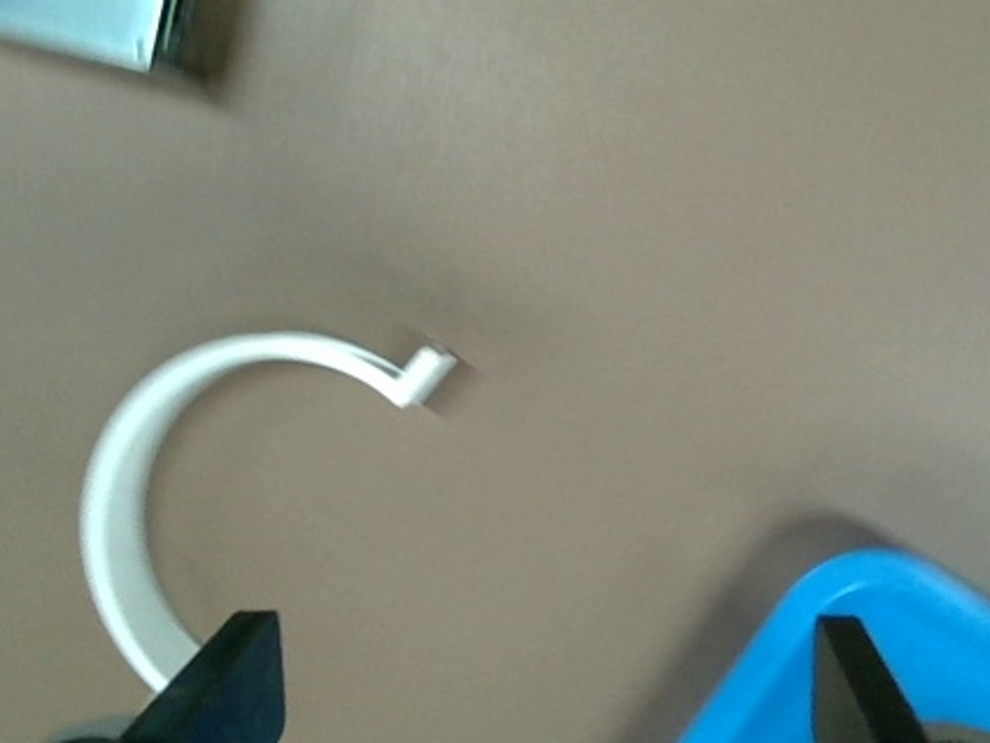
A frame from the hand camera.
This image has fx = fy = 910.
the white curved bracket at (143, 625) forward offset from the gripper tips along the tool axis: 8.0 inches
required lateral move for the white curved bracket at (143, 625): Left
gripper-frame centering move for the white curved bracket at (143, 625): 7.2 inches left, 3.2 inches down
